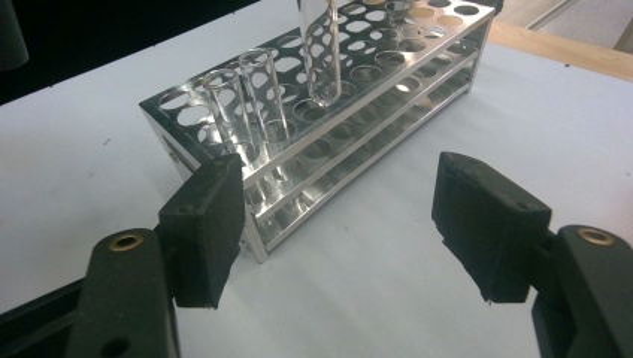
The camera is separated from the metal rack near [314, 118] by 17.3 centimeters.
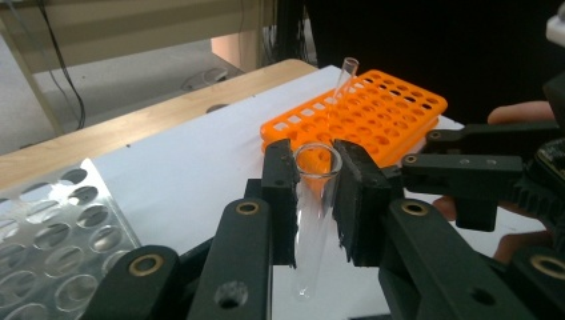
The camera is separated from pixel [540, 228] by 29.5 centimeters.
